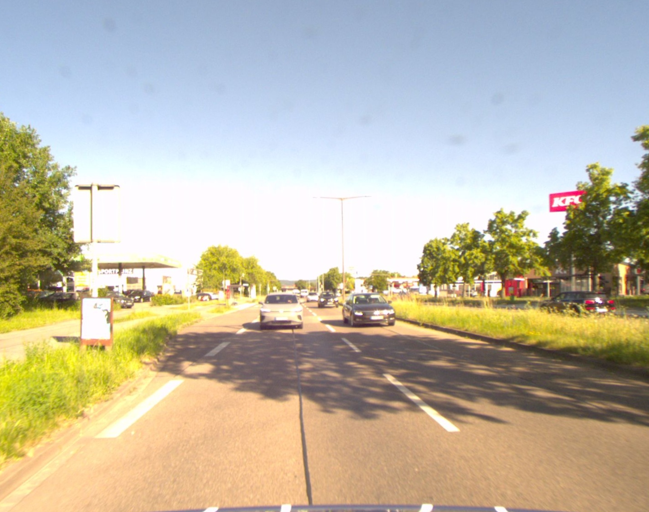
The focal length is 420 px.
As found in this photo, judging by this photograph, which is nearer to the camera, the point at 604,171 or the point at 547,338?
the point at 547,338

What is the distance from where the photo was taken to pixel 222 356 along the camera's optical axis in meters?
10.8

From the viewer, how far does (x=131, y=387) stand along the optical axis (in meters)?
6.67

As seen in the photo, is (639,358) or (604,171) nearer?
(639,358)

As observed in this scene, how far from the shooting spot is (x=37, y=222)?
19378mm

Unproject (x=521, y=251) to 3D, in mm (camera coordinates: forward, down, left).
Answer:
(52656, -220, -23204)

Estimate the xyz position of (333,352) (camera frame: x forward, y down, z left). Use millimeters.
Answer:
(11319, 2670, -188)

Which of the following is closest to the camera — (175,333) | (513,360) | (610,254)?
(513,360)

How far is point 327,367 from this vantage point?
9.04m

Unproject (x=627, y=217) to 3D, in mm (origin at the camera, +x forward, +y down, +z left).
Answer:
(30640, -2404, -20236)

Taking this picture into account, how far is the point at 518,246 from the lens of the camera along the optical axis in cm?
5222

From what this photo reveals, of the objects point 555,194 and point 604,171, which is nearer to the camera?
point 604,171

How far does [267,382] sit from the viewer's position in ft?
24.4

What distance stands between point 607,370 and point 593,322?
5032 millimetres

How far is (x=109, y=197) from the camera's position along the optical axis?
8713 mm

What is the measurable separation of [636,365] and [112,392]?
870 centimetres

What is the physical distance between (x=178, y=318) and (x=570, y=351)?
17.1 m

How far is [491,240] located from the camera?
54.5 meters

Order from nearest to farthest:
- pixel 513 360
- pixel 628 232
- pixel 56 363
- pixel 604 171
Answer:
pixel 56 363
pixel 513 360
pixel 628 232
pixel 604 171

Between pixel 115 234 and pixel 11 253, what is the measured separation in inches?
533

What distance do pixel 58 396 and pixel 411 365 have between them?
6.82m

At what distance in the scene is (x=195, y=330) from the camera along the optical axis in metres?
18.7

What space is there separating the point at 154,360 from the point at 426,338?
8.73 meters
